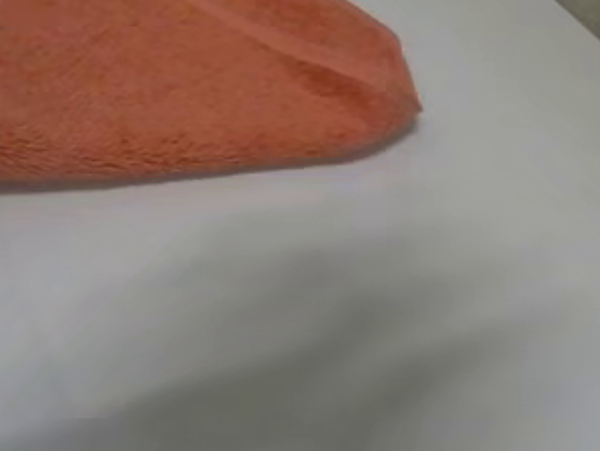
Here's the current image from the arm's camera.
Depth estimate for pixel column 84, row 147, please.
The depth is 27 centimeters.

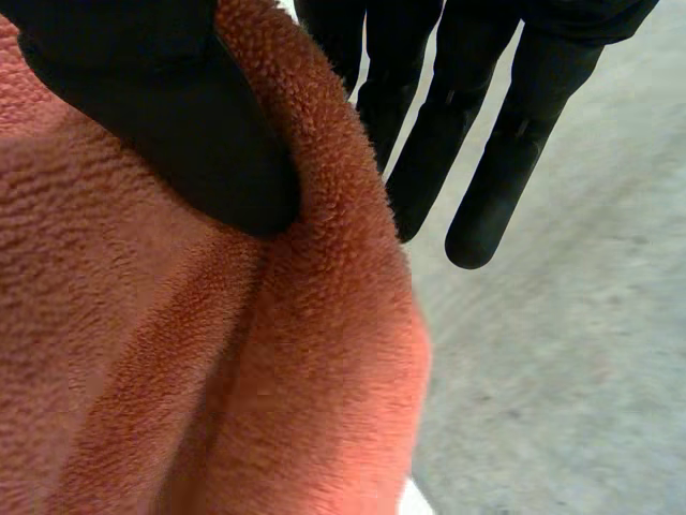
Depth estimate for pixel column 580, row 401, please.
The depth is 50 centimeters.

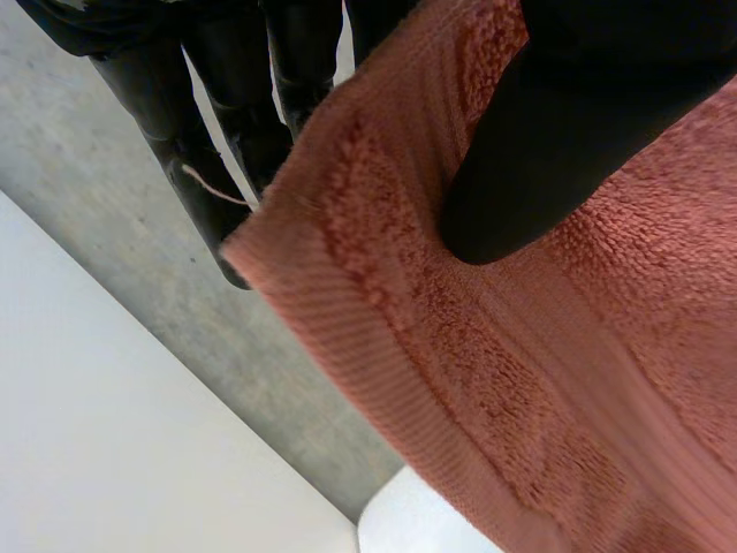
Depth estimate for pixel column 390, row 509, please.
The depth is 66 centimeters.

